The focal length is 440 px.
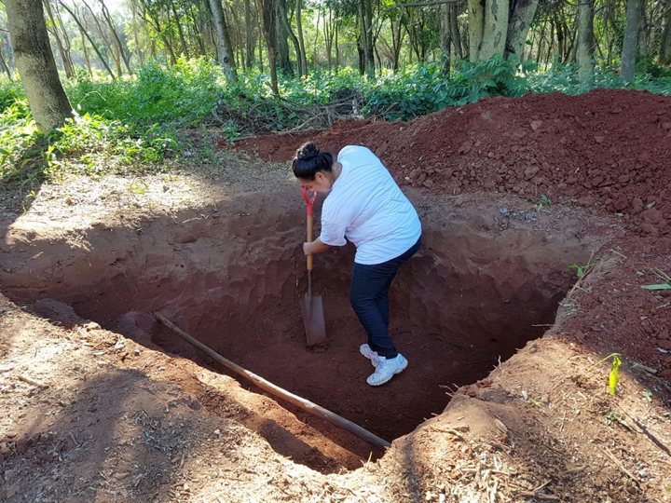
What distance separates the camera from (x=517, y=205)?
3930mm

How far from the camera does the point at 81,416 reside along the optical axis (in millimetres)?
2058

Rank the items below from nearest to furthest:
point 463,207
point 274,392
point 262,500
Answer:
point 262,500 < point 274,392 < point 463,207

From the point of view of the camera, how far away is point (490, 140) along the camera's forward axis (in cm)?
442

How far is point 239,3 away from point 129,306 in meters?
20.3

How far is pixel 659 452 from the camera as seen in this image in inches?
73.2

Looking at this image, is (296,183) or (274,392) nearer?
(274,392)

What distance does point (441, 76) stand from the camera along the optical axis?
711cm

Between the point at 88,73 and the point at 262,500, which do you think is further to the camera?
the point at 88,73

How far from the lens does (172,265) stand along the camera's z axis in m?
3.84

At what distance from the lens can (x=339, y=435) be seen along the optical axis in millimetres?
3291

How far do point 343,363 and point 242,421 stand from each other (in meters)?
1.69

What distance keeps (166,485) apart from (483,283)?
9.79ft

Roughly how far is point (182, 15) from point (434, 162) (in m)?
17.7

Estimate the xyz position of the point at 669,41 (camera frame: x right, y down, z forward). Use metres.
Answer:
(9.17, -5.77, 11.96)

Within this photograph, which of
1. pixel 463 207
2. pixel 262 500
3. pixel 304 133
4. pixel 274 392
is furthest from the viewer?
pixel 304 133

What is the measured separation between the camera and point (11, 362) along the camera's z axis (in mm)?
2365

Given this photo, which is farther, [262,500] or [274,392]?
[274,392]

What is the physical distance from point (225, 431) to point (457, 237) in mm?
2646

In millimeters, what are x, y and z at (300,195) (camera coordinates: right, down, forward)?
(-365, -589, 4559)

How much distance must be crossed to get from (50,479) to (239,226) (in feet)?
8.89

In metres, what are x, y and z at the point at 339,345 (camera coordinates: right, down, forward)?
(0.04, 0.95, 4.40)

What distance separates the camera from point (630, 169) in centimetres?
384
